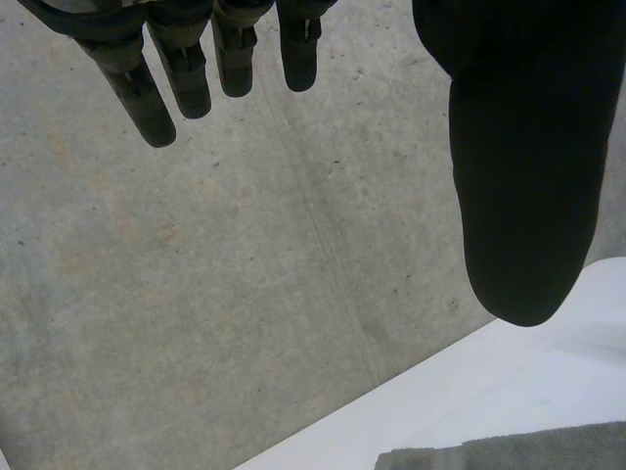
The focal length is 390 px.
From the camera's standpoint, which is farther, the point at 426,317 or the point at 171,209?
the point at 426,317

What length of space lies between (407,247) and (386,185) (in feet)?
0.420

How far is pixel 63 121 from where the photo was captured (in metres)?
0.579

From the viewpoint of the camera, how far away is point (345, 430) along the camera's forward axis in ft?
2.097

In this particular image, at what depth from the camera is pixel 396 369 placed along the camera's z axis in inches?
29.30

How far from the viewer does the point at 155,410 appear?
61.2 cm

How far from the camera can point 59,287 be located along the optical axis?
1.887 feet

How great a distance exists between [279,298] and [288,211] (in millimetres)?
155

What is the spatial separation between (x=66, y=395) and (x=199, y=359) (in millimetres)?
197

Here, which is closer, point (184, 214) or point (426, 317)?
point (184, 214)

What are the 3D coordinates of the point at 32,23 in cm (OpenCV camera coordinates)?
(-41.9, -32.0, 56.8)

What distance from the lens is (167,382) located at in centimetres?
61.9

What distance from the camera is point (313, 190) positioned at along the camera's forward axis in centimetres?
70.2

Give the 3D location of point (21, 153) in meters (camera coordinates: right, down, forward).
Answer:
(-0.433, -0.126, 0.562)

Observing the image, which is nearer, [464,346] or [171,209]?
[171,209]

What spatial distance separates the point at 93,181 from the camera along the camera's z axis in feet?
1.940

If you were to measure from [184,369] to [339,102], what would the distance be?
54.7cm

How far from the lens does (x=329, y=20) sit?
2.358 feet

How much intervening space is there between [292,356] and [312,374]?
0.050 metres

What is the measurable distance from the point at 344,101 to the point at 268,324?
17.15 inches

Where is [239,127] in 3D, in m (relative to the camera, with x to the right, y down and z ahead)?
(-0.129, -0.191, 0.663)
